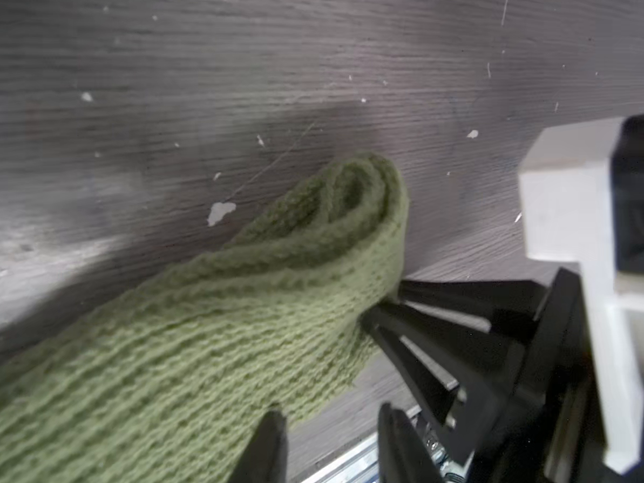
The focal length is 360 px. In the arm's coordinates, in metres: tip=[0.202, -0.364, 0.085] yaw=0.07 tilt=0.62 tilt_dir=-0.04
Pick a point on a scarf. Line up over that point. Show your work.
Scarf: at (137, 365)
Going straight down, the gripper lands at: (251, 324)
Offset right in the image ~ -0.036 m
Offset up in the image ~ -0.001 m
Image right, in the arm's axes = (cos(yaw), sin(yaw)) = (cos(0.07), sin(0.07)) = (0.998, 0.070)
Image up, in the arm's axes = (-sin(yaw), cos(yaw)) = (-0.070, 0.998)
Move = offset right * image right + offset up * image up = -0.036 * (0.998, 0.070) + (-0.001) * (-0.070, 0.998) = (-0.036, -0.004) m
New position = tip + move = (0.202, -0.364) + (-0.036, -0.004) = (0.166, -0.368) m
Distance to move = sqrt((-0.036)**2 + (-0.004)**2) = 0.036 m
Lined up to begin with (within 0.02 m)? 0.036 >= 0.02, so no
